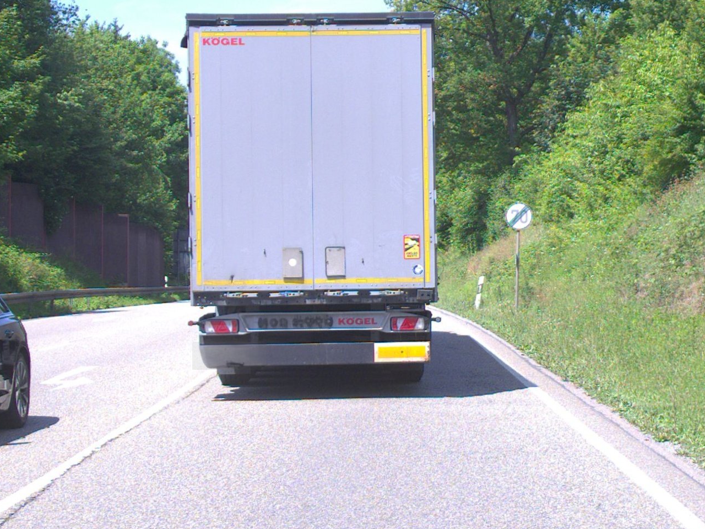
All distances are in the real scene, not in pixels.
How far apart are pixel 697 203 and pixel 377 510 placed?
25.1 m

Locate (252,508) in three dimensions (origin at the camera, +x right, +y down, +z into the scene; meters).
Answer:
(-0.58, 1.40, 10.96)

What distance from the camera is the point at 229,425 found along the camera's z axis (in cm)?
1656

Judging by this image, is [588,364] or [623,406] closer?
[623,406]

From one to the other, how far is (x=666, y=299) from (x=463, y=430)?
1613cm

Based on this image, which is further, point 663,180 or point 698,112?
point 663,180

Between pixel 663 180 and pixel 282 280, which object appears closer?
pixel 282 280

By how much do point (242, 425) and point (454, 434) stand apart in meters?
2.15

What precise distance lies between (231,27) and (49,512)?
29.0 ft

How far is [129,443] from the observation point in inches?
585

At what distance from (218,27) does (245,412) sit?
12.7 feet

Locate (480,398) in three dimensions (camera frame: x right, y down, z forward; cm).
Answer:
(131, 135, 1925)

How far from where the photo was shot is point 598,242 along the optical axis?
45.0m

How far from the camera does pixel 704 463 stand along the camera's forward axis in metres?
12.9

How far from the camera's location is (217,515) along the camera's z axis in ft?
35.1

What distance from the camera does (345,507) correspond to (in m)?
10.9

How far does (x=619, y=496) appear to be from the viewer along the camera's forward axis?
11231 mm

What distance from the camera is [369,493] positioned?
11.5 m

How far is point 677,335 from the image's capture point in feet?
88.8

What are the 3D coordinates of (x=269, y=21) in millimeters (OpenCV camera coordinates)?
(-837, -2418, 18972)

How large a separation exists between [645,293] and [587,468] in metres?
20.6

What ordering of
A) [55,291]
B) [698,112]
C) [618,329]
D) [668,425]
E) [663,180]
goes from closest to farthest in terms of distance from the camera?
[668,425] → [618,329] → [698,112] → [663,180] → [55,291]

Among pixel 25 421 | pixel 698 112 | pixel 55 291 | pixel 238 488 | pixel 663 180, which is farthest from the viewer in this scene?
pixel 55 291
